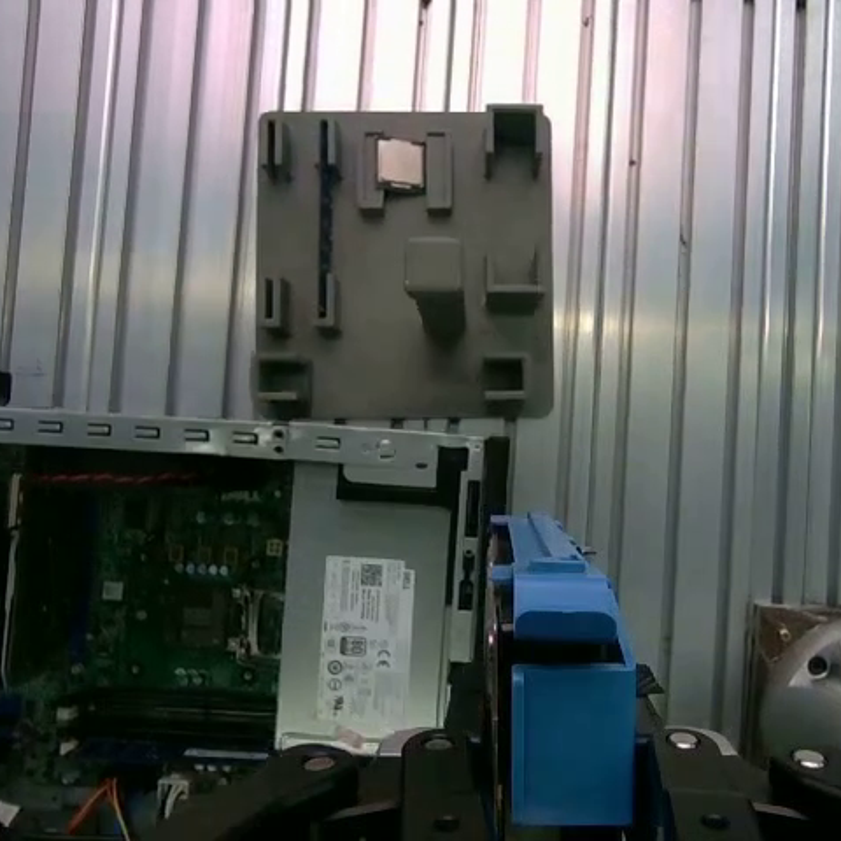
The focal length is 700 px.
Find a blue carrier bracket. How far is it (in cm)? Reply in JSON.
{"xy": [570, 699], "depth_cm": 11.4}
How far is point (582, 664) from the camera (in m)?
0.117
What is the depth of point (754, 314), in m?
0.505
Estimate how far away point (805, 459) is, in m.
0.502
